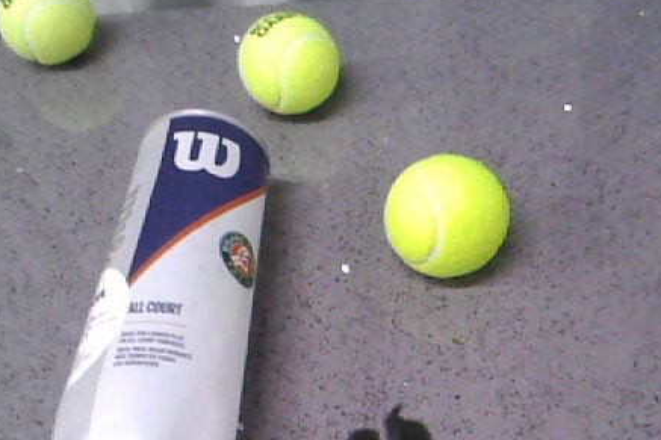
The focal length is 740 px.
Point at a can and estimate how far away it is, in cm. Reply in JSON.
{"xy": [145, 424], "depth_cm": 29.1}
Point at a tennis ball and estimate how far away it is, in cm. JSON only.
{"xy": [44, 18], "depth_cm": 53.3}
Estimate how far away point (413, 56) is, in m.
0.564
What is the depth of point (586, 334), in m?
0.391
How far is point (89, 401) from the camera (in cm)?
29.7
